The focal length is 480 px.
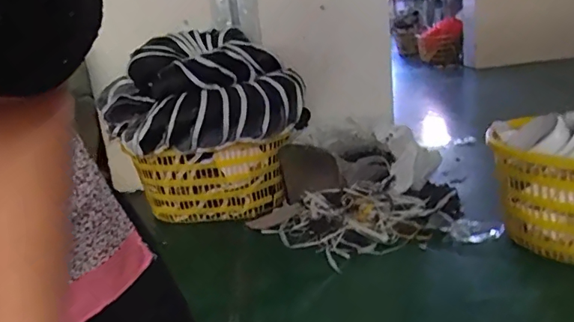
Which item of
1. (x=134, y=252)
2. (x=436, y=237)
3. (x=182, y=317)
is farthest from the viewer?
(x=436, y=237)

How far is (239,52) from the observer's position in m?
1.569

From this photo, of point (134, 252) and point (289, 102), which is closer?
point (134, 252)

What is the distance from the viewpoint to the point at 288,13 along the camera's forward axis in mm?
1806

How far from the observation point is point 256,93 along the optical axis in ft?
4.750

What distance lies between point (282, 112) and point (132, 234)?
941mm

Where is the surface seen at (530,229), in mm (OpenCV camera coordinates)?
(614, 173, 1213)

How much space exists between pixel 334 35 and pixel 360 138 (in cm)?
39.6

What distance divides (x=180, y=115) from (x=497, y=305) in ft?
3.253

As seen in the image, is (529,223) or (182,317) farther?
(529,223)

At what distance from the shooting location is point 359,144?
1.886 meters

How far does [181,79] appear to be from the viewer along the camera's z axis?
4.858 ft

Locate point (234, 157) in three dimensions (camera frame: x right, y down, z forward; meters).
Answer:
(-0.167, -0.011, 1.544)

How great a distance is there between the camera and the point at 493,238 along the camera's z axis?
1301 millimetres

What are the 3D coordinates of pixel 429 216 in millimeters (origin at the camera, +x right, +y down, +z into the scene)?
(444, 174, 1494)

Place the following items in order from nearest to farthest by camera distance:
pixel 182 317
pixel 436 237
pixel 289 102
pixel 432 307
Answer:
pixel 182 317 < pixel 432 307 < pixel 436 237 < pixel 289 102

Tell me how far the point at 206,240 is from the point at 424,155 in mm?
859

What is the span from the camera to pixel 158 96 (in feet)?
4.959

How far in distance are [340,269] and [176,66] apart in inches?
30.99

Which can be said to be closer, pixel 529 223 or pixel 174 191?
pixel 529 223

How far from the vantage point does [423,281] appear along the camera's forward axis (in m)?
1.180

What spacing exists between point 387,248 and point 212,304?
50.7 centimetres

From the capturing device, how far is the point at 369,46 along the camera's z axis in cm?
171.7
